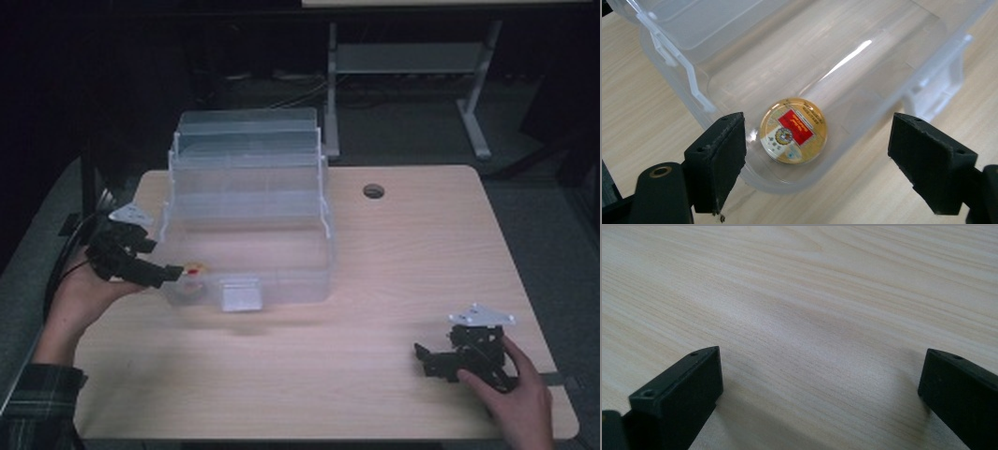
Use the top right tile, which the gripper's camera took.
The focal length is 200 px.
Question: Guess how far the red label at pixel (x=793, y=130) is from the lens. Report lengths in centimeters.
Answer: 20.8

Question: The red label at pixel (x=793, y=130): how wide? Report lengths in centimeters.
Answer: 1.5

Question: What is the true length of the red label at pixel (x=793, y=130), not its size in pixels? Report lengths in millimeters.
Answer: 34

